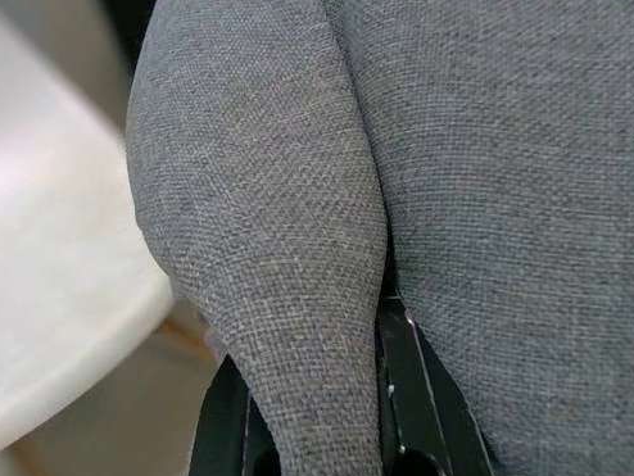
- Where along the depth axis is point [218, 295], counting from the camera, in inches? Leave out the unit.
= 3.0
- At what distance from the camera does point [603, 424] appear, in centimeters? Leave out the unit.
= 7.7
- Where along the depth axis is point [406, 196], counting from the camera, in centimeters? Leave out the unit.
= 9.6
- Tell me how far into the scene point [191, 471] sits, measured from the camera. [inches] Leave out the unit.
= 2.5
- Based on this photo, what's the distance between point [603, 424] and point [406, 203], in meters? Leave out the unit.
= 0.045
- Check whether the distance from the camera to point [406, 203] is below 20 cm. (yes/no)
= yes
